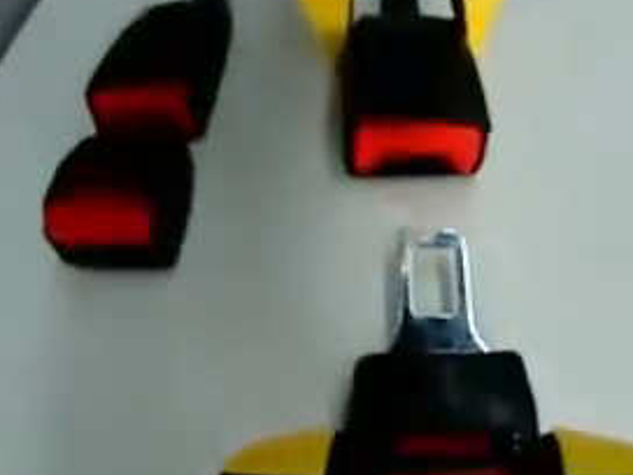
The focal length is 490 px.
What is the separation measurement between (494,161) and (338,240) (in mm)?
70

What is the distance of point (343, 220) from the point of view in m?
0.176

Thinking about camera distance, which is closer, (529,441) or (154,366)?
(529,441)

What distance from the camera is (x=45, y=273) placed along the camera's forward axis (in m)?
0.177

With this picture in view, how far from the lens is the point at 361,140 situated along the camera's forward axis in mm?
165

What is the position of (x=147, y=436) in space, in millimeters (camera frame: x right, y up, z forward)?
(-57, -64, 145)

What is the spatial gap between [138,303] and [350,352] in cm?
7.7

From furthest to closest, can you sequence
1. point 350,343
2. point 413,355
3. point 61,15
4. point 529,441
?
point 61,15, point 350,343, point 413,355, point 529,441

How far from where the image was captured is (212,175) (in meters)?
0.191

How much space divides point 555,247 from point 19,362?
206mm

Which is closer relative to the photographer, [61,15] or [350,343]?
[350,343]

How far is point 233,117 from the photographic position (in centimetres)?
20.4

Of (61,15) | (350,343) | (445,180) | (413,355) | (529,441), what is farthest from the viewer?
(61,15)

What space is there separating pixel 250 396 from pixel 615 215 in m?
0.150

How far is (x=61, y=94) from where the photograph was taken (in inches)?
8.90

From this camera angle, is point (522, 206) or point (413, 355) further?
point (522, 206)

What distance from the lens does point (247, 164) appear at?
0.630 ft

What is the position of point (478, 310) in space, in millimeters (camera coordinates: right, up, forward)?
(53, -25, 155)

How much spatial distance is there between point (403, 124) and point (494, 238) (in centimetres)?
5.2

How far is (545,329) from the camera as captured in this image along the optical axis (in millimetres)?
149

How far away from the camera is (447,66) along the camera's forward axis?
0.171 metres

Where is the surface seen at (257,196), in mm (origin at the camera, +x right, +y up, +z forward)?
(-23, 15, 185)

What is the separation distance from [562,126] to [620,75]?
0.190 ft
